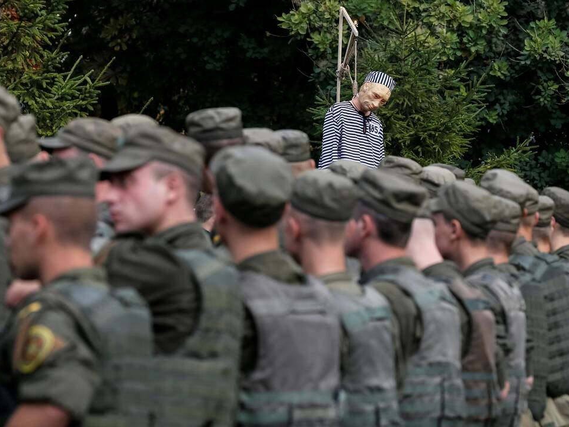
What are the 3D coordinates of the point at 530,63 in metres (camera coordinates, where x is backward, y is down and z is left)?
(-17.69, -2.25, -3.67)

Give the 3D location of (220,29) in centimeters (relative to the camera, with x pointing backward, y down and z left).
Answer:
(-1867, -290, 101)

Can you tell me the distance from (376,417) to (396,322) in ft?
1.49

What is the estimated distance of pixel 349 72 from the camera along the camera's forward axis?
1405cm

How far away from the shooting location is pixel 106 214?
5.27 metres

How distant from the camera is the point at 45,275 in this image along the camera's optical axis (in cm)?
370

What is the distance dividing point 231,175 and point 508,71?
14.3 metres

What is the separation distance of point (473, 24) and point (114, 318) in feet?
45.5

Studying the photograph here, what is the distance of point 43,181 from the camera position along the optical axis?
12.1 feet

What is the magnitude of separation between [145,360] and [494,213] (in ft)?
9.85

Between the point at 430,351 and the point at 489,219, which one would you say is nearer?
the point at 430,351

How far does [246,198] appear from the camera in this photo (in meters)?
4.24

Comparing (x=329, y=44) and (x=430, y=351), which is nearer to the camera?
(x=430, y=351)

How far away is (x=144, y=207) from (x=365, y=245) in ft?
4.45

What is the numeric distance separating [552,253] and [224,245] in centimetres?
492

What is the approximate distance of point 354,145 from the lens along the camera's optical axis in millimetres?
9945

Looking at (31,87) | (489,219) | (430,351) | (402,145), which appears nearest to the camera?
(430,351)

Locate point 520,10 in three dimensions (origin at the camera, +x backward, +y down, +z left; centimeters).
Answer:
(-1809, -310, -361)

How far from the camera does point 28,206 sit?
370 cm

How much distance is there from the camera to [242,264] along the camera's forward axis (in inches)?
169

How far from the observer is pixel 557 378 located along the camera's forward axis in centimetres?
785

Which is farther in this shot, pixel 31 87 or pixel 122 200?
pixel 31 87

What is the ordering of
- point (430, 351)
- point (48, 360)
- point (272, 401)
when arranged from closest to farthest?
point (48, 360), point (272, 401), point (430, 351)
